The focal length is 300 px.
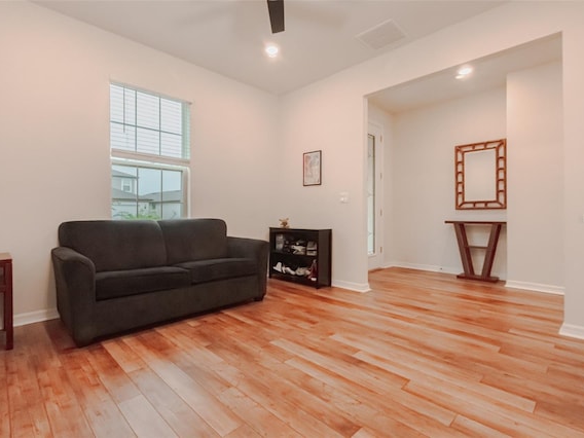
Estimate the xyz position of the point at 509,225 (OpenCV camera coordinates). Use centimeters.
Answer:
(296, 9, 410)

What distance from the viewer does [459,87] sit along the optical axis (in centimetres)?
448

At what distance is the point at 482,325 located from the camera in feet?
8.64

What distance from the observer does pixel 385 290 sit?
3865 mm

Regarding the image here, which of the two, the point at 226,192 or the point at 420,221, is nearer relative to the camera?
the point at 226,192

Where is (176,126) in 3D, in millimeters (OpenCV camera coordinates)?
(-1460, -1160, 3698)

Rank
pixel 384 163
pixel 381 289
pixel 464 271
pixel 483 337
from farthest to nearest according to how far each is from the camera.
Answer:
1. pixel 384 163
2. pixel 464 271
3. pixel 381 289
4. pixel 483 337

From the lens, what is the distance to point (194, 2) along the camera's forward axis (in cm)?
267

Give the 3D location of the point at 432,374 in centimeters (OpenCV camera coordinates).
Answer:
(85, 95, 182)

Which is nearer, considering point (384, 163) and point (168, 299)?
point (168, 299)

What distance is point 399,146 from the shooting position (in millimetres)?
5690

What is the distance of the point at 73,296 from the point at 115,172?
1.58 metres

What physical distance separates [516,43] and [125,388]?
3.98m

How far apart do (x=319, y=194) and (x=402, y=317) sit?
2.04 meters

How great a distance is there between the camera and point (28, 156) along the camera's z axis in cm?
260

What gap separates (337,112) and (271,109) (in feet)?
4.00

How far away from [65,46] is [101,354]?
2.83m

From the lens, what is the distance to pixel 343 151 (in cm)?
399

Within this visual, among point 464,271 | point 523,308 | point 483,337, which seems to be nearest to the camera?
point 483,337

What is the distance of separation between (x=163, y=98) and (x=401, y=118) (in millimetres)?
4218

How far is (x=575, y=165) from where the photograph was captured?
7.86 ft

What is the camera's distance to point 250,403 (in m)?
1.53

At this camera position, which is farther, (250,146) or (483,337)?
(250,146)
